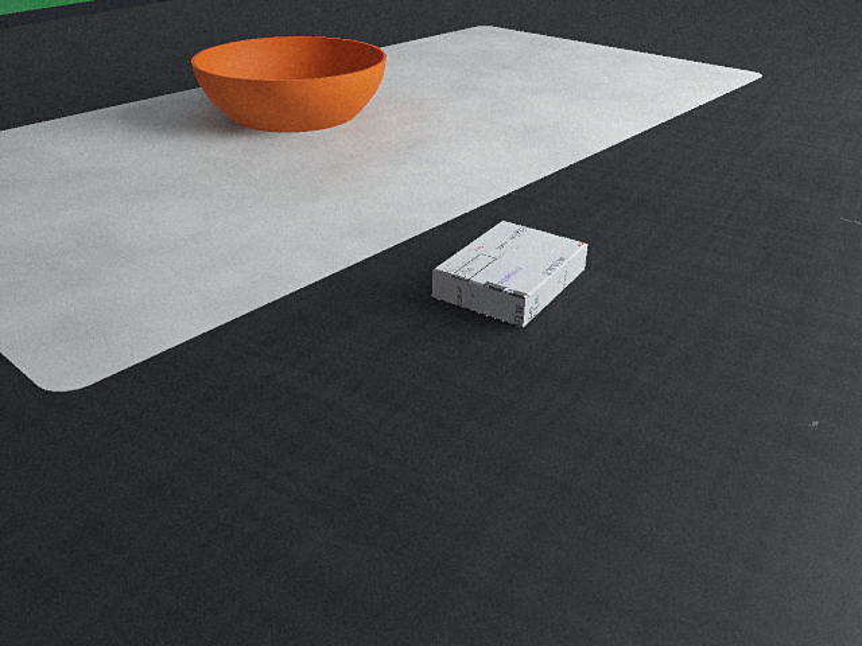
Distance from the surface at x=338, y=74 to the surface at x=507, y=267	306 millimetres
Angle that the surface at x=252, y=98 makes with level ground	70°
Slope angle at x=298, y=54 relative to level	71°
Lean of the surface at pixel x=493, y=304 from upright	0°
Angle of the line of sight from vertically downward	58°
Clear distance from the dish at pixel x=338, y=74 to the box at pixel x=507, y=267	174 millimetres
